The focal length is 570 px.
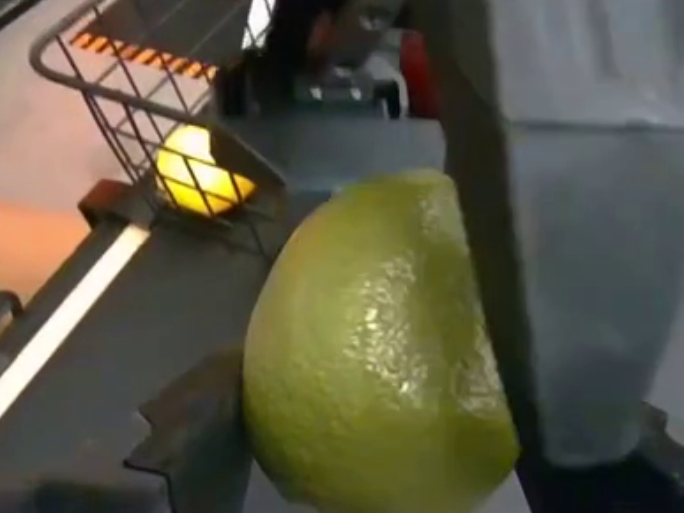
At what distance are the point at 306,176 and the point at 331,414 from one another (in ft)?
0.268

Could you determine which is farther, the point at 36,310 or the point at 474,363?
the point at 36,310

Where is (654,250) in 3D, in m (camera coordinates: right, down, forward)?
(0.033, -0.001, 0.061)

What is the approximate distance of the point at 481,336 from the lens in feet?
0.262

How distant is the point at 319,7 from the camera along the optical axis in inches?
5.14

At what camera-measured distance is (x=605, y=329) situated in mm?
61

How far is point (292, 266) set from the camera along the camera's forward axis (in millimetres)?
88

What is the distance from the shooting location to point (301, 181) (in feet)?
0.476

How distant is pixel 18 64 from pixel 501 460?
2157 mm

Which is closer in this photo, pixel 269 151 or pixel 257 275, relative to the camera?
pixel 269 151

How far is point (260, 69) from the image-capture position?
0.500ft

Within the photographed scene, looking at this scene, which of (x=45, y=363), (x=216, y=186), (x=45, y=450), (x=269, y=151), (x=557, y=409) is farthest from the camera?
(x=216, y=186)

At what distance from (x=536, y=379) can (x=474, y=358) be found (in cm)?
1.8

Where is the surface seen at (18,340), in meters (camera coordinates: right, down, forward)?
(-0.183, 0.048, 0.317)

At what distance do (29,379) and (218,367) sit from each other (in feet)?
0.876

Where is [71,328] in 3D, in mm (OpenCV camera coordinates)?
(-155, 41, 323)

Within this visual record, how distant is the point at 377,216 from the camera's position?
86 millimetres

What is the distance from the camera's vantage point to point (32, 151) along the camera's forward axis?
62.22 inches

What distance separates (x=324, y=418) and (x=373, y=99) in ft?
0.385

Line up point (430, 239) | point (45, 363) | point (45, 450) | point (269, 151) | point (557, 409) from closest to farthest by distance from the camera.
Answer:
point (557, 409) < point (430, 239) < point (269, 151) < point (45, 450) < point (45, 363)

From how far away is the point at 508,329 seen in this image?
6.1 cm

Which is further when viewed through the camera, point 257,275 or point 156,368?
point 257,275

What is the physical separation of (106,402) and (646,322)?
290 millimetres
